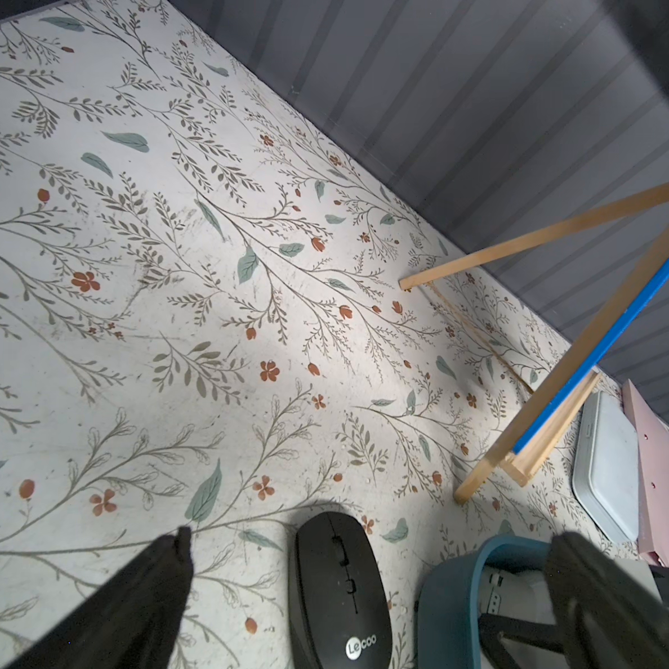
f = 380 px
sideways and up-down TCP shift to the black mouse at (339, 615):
Left: 0.013 m, then down: 0.138 m.
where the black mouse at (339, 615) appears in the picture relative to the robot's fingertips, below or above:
Below.
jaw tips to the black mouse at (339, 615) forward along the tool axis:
0.062 m.
